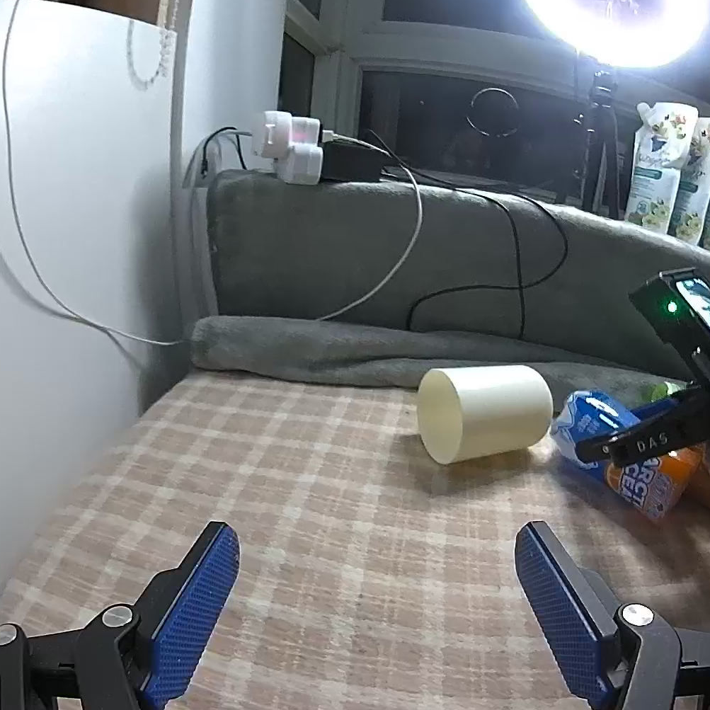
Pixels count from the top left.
What width must the gripper clear to close on the cream cup?
A. 227 mm
B. 410 mm
C. 69 mm
D. 125 mm

C. 69 mm

Looking at this picture, how long is the cream cup?
A. 115 mm
B. 291 mm
C. 183 mm
D. 463 mm

A. 115 mm

Depth to the grey blanket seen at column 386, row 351, please.
A. 437 mm
B. 908 mm
C. 1887 mm

A. 437 mm

the depth at the cream cup?
A. 86 mm
B. 45 mm
C. 315 mm
D. 165 mm

C. 315 mm

